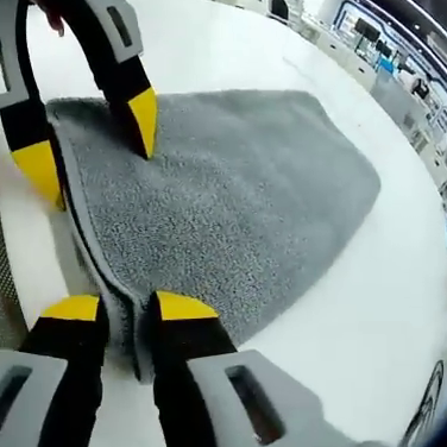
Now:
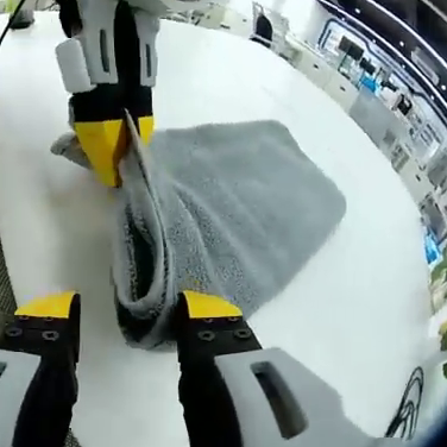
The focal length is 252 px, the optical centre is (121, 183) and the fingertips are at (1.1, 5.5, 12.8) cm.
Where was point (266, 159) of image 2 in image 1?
[300, 131]
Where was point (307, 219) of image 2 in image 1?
[344, 197]
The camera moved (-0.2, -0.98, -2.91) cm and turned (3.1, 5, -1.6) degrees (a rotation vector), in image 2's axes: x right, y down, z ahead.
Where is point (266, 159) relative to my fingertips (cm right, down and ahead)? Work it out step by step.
Match in image 1: (300, 131)
Lens distortion: too large to triangulate
Estimated depth ≈ 25.8 cm
Right of the camera ≈ 17.0 cm
Down from the camera ≈ -2.7 cm
Offset = (right, down, depth) - fingertips = (17.0, -2.7, 25.8) - (1.1, 5.5, 12.8) = (15.9, -8.2, 13.0) cm
Between the fingers? no
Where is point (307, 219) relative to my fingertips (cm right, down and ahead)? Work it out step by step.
Match in image 1: (344, 197)
Lens distortion: too large to triangulate
Estimated depth ≈ 22.1 cm
Right of the camera ≈ 20.7 cm
Down from the camera ≈ 4.0 cm
Offset = (right, down, depth) - fingertips = (20.7, 4.0, 22.1) - (1.1, 5.5, 12.8) = (19.6, -1.5, 9.3) cm
Between the fingers? no
